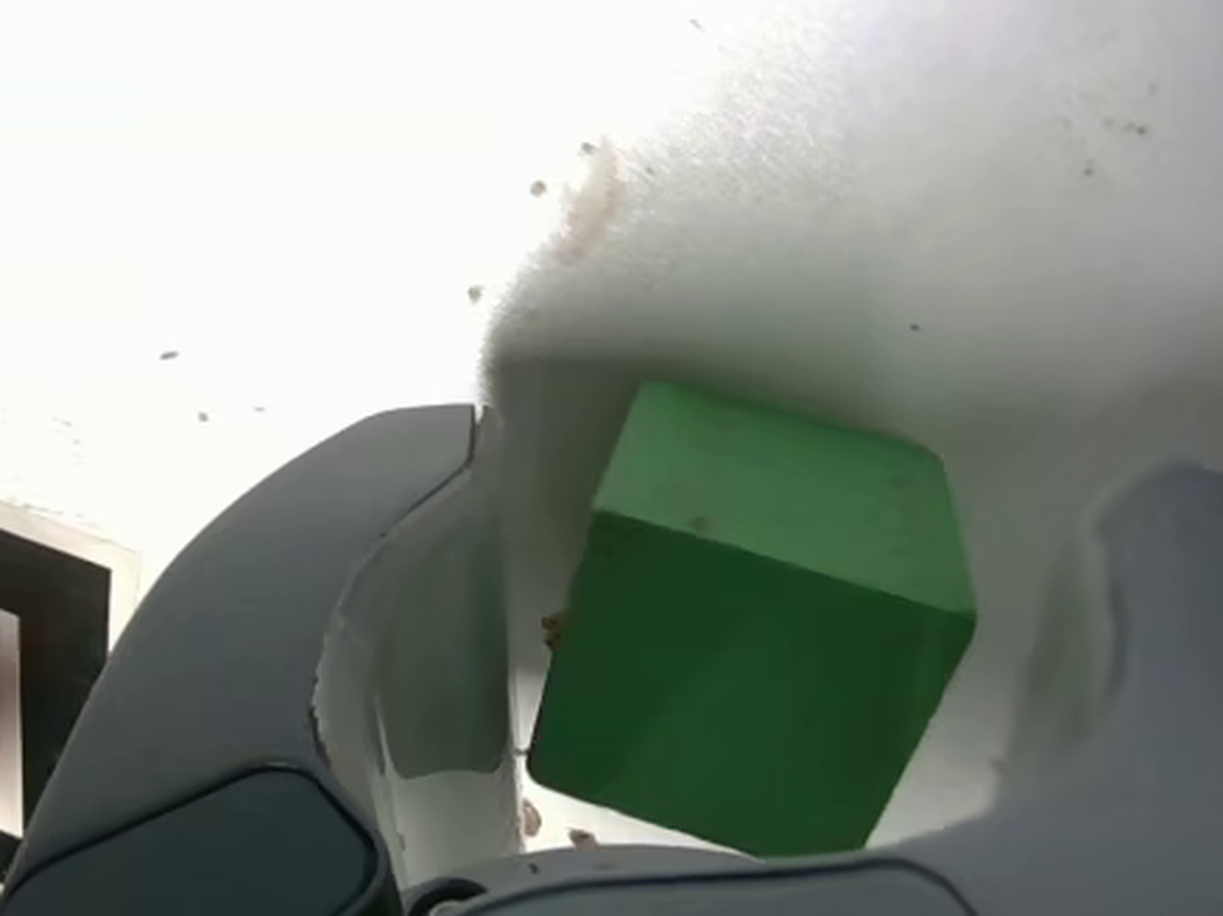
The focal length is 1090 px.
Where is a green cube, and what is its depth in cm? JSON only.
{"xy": [766, 615], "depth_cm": 11.3}
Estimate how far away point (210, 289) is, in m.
0.16
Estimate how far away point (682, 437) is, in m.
0.13
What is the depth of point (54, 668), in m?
0.20
